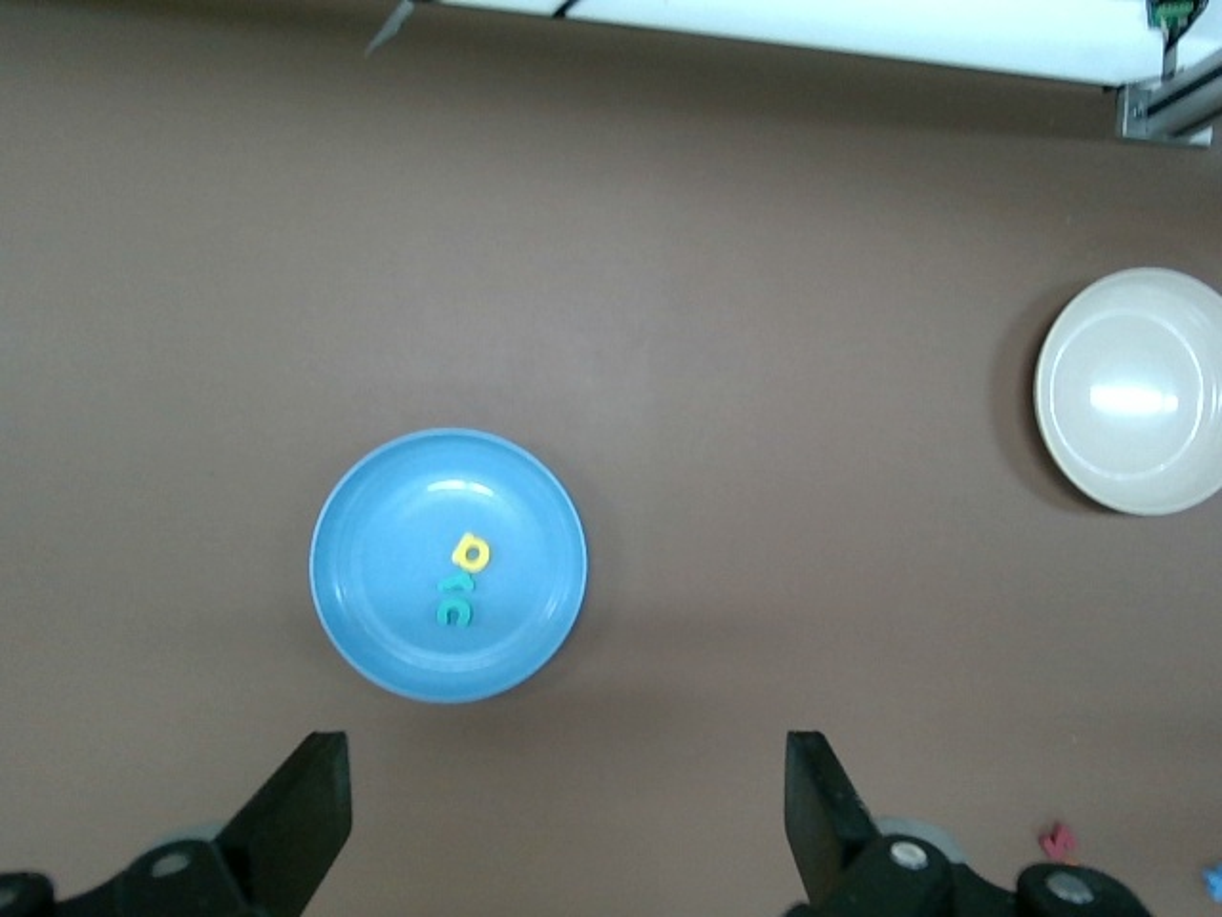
**Question:** How wide is the blue plate, so I know how far to open the claw (centimetres)? Use a full sentence.
**Answer:** For the blue plate, the width is 19.6 cm.

